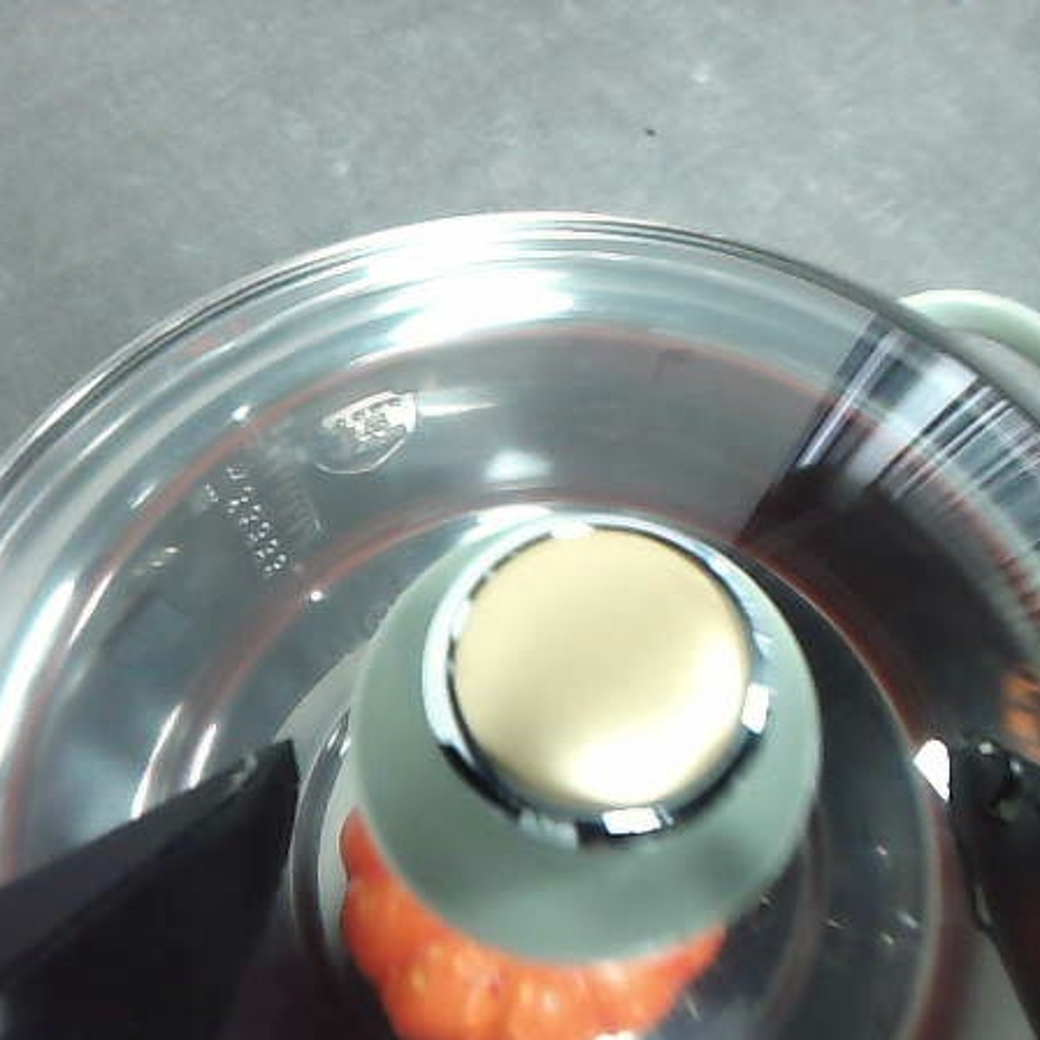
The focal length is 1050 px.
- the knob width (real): 4.1 cm
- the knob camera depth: 13.8 cm
